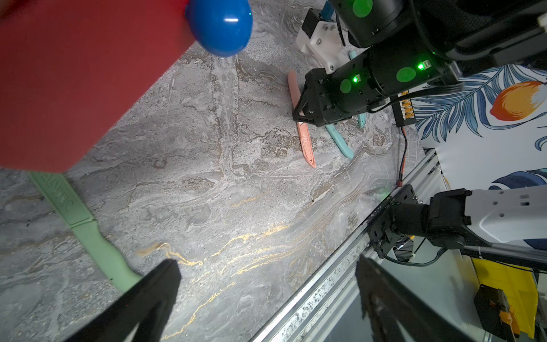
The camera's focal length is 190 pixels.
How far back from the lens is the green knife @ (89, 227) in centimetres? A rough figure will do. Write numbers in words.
Nineteen centimetres.

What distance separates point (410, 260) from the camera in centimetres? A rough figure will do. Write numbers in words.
Forty-three centimetres.

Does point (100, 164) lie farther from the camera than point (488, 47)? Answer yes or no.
Yes.

